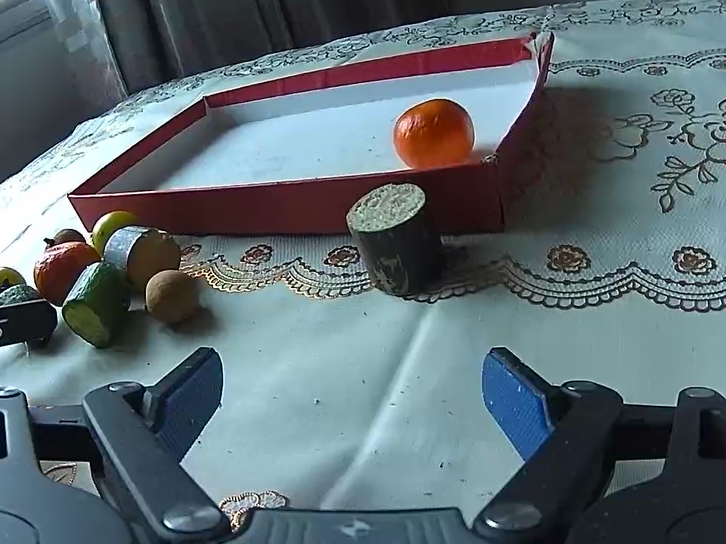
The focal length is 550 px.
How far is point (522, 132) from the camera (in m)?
0.268
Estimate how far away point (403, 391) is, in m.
0.177
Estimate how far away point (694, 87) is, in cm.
30.7
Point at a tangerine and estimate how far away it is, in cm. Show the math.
Position in the image: (433, 134)
Edges: (393, 138), (473, 127)
Apparent span = √((473 - 393)² + (138 - 127)²) = 81 px
True span ≈ 4.2 cm
Distance from the camera = focal length · true span / apparent span = 550 · 4.2 / 81 = 28.5 cm
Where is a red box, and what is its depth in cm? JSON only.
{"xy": [271, 157], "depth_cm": 39.7}
